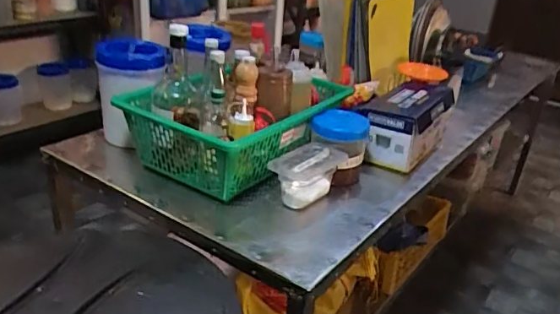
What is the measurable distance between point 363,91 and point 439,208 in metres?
0.471

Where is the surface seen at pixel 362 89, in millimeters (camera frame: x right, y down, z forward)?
(248, -201, 1540)

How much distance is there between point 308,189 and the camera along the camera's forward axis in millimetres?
1125

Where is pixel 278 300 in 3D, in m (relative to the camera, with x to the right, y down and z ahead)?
(-0.004, 0.376, 1.349)

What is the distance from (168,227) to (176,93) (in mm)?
397

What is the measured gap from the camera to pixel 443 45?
1839 millimetres

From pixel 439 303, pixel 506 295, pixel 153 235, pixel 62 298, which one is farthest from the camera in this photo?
pixel 506 295

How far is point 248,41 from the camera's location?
2063mm

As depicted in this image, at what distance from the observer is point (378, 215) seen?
44.49 inches

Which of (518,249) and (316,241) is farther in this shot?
(518,249)

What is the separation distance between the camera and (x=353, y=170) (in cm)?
124.5

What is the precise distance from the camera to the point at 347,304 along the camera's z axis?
1386 millimetres

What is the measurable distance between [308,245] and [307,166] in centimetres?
22.6

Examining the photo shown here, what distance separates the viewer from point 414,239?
1466mm

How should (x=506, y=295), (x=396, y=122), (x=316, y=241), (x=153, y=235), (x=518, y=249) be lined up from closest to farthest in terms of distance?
1. (x=316, y=241)
2. (x=153, y=235)
3. (x=396, y=122)
4. (x=506, y=295)
5. (x=518, y=249)

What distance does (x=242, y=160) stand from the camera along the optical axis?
1.206 metres

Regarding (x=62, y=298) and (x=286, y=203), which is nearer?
(x=62, y=298)

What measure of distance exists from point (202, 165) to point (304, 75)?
453mm

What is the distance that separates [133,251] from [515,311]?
60.94 inches

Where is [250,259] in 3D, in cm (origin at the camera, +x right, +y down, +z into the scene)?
(-5.7, 19.8, 99.6)

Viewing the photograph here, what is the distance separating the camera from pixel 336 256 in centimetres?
96.1

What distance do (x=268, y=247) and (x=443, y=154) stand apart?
68.1cm

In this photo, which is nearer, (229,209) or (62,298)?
(62,298)
